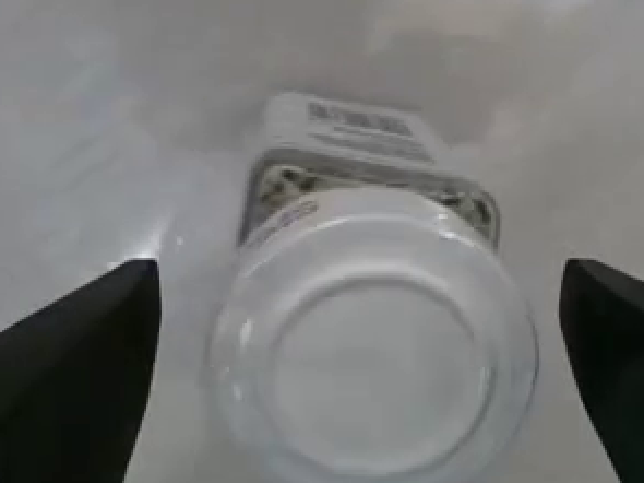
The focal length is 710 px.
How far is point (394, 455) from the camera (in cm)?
9.8
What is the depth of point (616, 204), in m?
0.204
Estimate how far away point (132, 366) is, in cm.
9.2
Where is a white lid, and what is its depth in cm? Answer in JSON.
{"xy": [374, 342], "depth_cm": 9.4}
